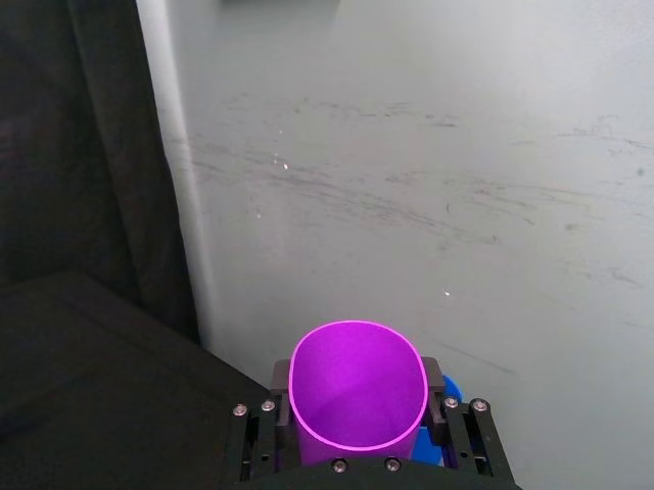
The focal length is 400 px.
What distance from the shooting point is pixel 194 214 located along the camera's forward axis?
0.96 meters

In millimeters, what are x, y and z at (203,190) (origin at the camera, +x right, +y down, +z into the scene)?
(-279, -127, 916)

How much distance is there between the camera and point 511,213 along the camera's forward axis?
19.22 inches

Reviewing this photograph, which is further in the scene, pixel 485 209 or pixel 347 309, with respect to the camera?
pixel 347 309

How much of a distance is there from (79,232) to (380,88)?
0.60m

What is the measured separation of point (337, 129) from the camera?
24.24 inches

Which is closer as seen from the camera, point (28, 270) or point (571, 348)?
point (571, 348)

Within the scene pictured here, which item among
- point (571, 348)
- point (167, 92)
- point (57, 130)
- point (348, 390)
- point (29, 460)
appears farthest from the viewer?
point (167, 92)

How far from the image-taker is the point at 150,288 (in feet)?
2.91

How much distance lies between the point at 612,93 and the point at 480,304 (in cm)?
29.2

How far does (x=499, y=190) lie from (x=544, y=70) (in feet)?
0.45

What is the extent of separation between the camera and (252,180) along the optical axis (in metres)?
0.79

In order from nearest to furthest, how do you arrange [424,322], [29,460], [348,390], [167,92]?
[348,390]
[29,460]
[424,322]
[167,92]

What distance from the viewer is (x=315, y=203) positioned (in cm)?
69.9

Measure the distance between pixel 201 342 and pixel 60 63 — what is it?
2.471 ft

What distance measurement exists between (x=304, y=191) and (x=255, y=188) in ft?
0.43

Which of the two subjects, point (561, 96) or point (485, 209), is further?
point (485, 209)

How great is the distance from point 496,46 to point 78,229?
74.0cm

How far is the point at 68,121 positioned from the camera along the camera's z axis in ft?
2.24

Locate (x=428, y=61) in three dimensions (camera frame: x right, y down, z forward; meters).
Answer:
(0.126, -0.227, 0.493)

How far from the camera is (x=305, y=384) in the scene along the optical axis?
16.6 cm

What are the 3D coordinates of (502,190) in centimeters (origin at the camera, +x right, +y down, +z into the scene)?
(21.3, -6.7, 48.6)

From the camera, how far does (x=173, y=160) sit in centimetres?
92.3
